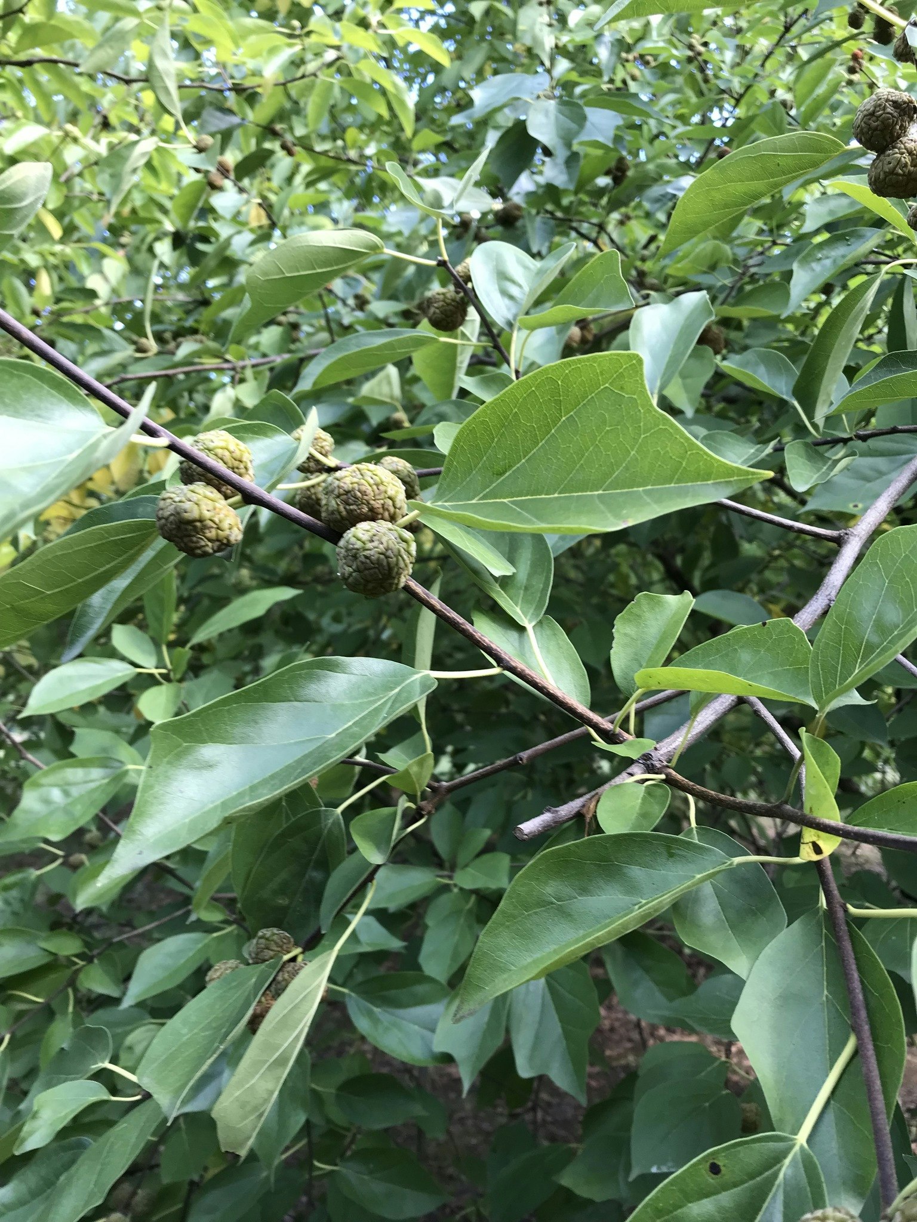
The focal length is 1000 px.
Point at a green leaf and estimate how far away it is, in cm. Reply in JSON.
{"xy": [574, 468], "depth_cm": 24.9}
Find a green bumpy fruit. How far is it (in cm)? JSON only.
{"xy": [197, 520], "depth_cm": 25.5}
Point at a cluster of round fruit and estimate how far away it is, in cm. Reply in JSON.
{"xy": [363, 516], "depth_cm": 28.1}
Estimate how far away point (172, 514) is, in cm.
25.5
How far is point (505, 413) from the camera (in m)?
0.26
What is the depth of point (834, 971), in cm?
26.7
